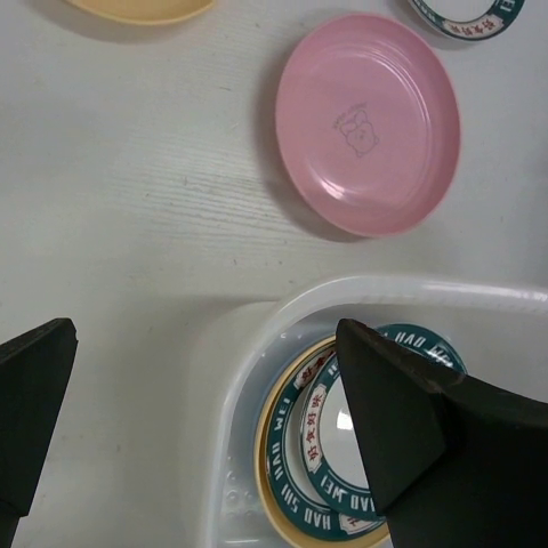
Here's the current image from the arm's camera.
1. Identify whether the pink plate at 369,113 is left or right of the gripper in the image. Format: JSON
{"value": "right"}
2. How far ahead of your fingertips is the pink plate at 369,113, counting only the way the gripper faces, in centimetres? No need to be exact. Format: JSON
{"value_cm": 30}
